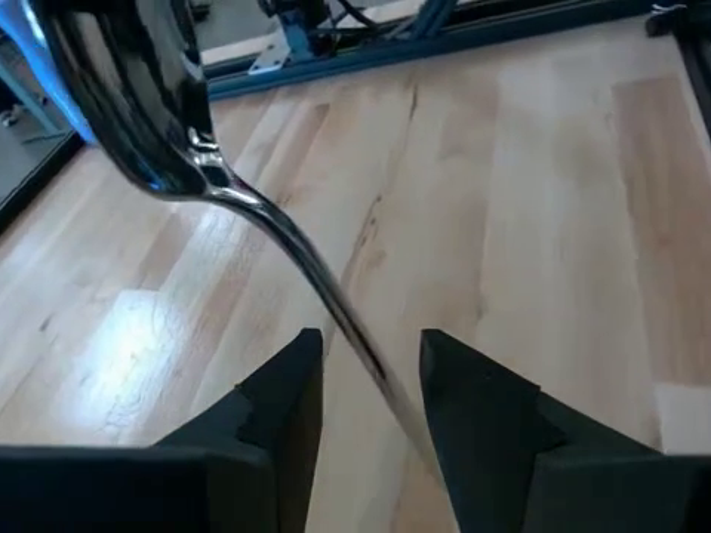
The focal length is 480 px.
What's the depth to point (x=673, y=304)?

269 millimetres.

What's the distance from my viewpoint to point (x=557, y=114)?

Approximately 413 millimetres.

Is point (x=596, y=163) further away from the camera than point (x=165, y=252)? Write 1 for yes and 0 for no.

0

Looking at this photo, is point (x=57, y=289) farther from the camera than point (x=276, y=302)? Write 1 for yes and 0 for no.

1

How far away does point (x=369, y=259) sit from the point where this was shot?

360 millimetres, roughly.

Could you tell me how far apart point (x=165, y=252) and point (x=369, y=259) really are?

Around 208 millimetres.

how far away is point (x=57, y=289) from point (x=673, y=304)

Estimated: 506 millimetres.

